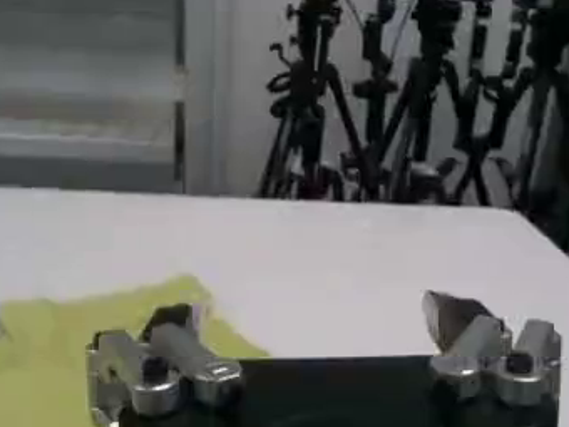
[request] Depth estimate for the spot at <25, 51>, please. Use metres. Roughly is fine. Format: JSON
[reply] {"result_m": 1.4}
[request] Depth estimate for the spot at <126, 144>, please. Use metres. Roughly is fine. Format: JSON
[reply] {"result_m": 1.0}
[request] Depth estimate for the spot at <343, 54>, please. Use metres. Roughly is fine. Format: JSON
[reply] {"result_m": 1.6}
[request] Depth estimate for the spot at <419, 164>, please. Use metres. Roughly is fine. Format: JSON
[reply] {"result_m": 1.3}
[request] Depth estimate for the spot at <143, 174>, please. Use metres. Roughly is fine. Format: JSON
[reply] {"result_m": 1.4}
